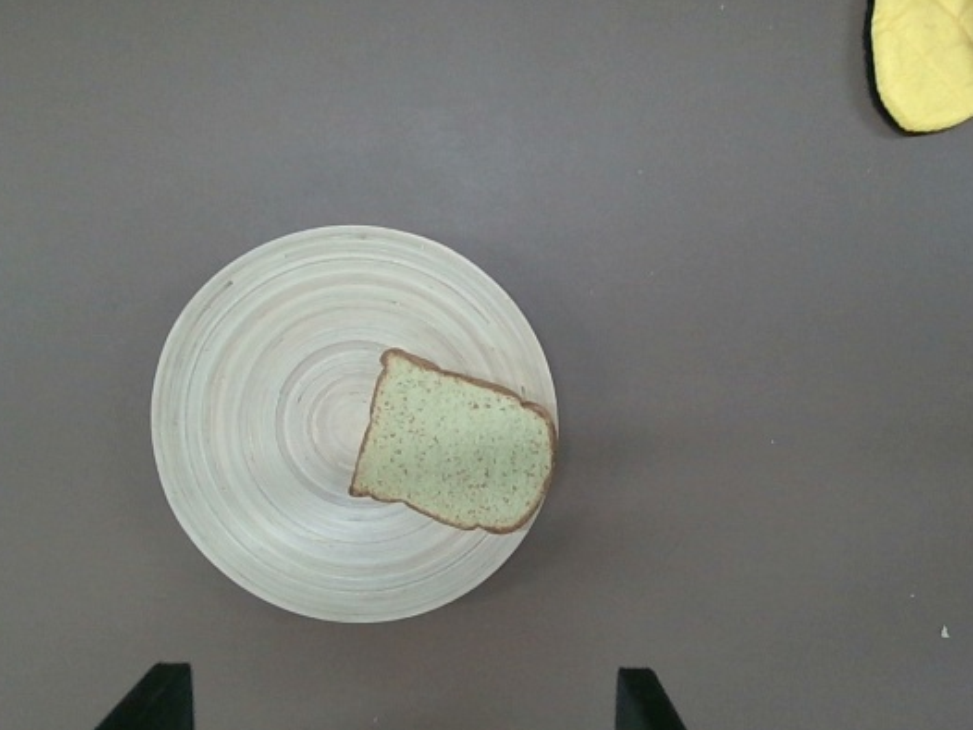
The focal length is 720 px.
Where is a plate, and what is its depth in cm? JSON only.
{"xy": [269, 366], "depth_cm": 53.9}
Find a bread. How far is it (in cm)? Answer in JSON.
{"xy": [457, 450], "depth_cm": 52.2}
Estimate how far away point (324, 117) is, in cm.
52.4
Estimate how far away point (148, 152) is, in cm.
52.7
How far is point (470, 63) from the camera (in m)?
0.518
